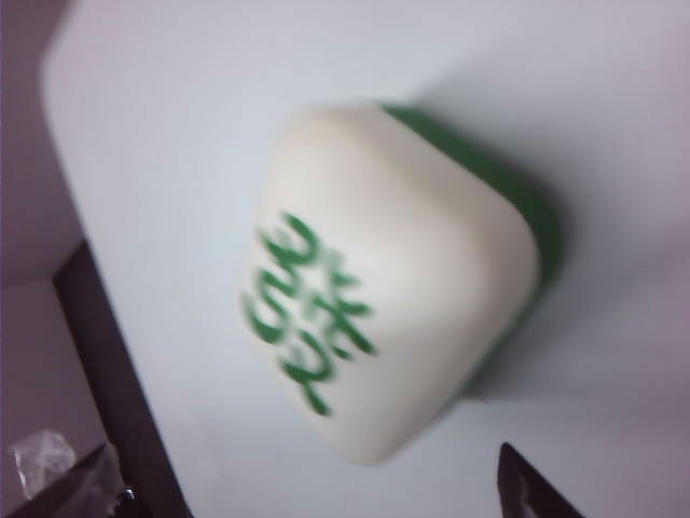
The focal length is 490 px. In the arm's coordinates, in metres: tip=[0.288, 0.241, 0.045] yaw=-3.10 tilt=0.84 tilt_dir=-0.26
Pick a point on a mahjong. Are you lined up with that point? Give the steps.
Mahjong: pixel (388, 281)
Spot straight below the gripper: (449, 366)
Gap right in the image ≈ -0.012 m
Gap up in the image ≈ 0.023 m
Image right, in the arm's axes = (cos(yaw), sin(yaw)) = (cos(-3.10), sin(-3.10)) = (-0.999, -0.042)
Image up, in the arm's axes = (-sin(yaw), cos(yaw)) = (0.042, -0.999)
Move = gap right × image right + gap up × image up = -0.012 × (-0.999, -0.042) + 0.023 × (0.042, -0.999) = (0.013, -0.022) m
New position = tip + move = (0.288, 0.241) + (0.013, -0.022) = (0.301, 0.219) m
Distance to move = √(0.013² + (-0.022)²) = 0.026 m
Lined up (within 0.02 m)? 0.026 ≥ 0.02, so no
